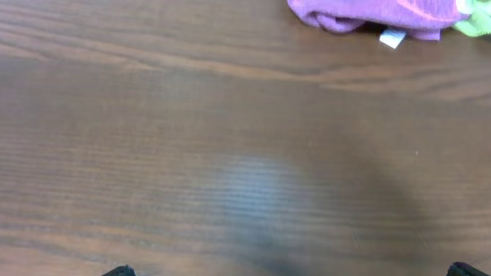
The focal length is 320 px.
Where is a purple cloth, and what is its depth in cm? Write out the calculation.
Position in the image: (423, 16)
Edges: (301, 19), (462, 19)
Size in the image = 462 - 301 = 161 px
Actual size ≈ 17.6 cm
Distance from the camera = focal length · actual size / size in the image = 320 · 17.6 / 161 = 35.0 cm
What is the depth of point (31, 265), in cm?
18.6
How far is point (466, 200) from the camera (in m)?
0.24
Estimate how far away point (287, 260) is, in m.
0.20
